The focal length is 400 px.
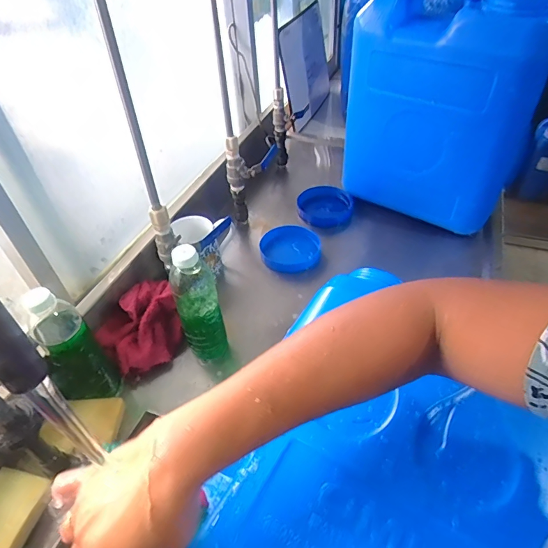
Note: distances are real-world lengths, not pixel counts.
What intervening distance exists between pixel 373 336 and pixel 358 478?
139mm

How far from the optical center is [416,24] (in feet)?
2.22

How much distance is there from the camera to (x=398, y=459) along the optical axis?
34.8 cm

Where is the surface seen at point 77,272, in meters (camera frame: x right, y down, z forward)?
(-0.338, -0.002, 0.705)

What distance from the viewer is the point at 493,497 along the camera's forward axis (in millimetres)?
325

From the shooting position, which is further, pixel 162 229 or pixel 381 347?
pixel 162 229

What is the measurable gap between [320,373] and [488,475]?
18.2cm

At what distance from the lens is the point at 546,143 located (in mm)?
2040

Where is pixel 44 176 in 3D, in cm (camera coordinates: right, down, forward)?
(-33.5, -14.2, 60.0)

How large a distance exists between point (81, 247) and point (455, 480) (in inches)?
25.24

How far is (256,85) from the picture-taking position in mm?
976

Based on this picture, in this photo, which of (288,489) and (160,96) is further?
(160,96)

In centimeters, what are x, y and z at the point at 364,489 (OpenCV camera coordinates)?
(7.5, 18.0, 33.6)

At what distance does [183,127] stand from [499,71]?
0.54 m

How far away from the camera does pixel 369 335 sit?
0.29 meters

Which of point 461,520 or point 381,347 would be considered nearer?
point 381,347

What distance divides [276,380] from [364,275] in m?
0.29

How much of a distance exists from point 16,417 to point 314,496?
0.32 meters

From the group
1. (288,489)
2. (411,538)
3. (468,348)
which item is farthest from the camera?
(288,489)

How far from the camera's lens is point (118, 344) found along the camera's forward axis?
2.067ft

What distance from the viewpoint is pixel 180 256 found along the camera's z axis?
0.52 metres

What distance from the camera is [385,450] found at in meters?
0.35

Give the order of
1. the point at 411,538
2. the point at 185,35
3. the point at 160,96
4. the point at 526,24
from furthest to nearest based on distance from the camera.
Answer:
the point at 160,96 > the point at 185,35 > the point at 526,24 > the point at 411,538
